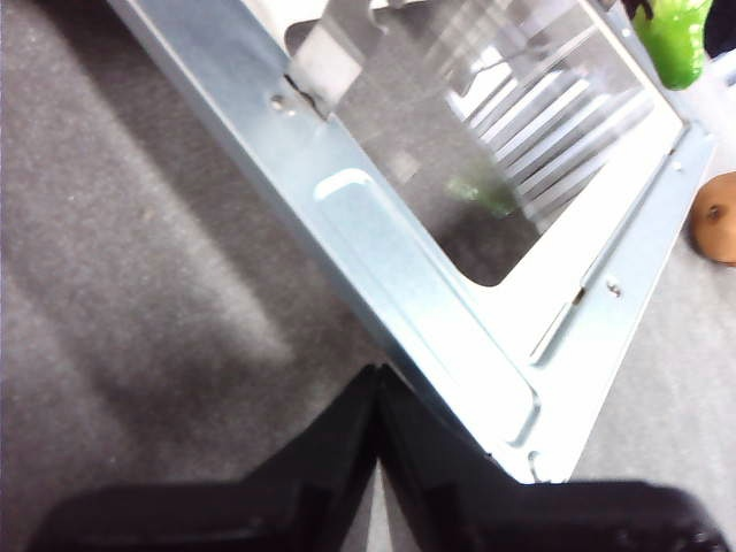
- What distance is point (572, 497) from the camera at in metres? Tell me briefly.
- Around 0.055 m.
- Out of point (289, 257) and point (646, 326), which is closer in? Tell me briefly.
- That would be point (289, 257).
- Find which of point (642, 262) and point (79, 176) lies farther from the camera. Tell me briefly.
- The more distant is point (642, 262).
